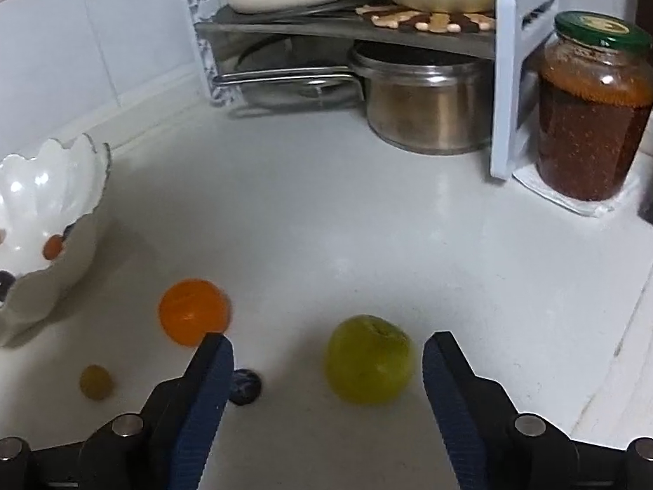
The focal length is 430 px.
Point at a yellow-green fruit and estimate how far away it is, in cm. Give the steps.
Position in the image: (369, 357)
Edge pixels: (369, 315), (369, 403)
Apparent span = 403 - 315 = 88 px
Real span ≈ 4.5 cm
Depth = focal length * real span / apparent span = 430 * 4.5 / 88 = 22.0 cm
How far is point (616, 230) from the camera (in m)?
0.290
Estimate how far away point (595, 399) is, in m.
0.195
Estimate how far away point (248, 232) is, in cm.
35.1
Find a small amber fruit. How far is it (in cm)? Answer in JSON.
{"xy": [97, 383], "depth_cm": 23.2}
